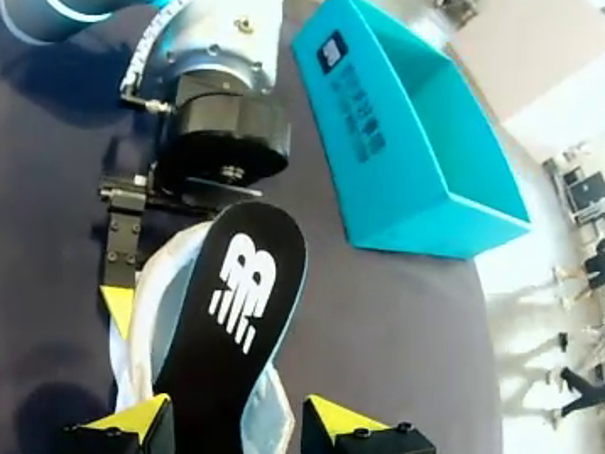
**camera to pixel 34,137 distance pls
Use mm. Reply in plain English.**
The distance from the camera to pixel 34,137 is 246 millimetres.

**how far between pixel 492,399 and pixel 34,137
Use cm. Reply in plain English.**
The vector from pixel 492,399 to pixel 34,137 has a length of 71.6 centimetres.

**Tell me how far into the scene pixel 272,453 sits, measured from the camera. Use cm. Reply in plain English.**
The camera is separated from pixel 272,453 by 16.2 centimetres.

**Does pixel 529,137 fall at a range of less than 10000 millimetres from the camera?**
yes

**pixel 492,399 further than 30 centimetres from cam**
yes

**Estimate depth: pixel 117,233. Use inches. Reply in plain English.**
Along the camera's viewing axis, pixel 117,233 is 7.9 inches out.

